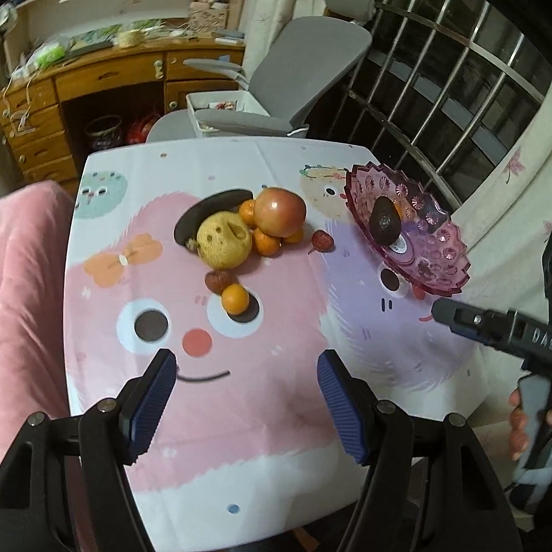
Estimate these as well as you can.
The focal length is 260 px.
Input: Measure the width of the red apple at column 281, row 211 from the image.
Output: ~0.066 m
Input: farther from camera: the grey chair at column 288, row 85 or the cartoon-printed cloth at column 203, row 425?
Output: the grey chair
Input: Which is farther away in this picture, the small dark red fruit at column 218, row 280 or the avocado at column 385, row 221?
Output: the avocado
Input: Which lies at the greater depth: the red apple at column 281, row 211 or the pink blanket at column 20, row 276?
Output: the pink blanket
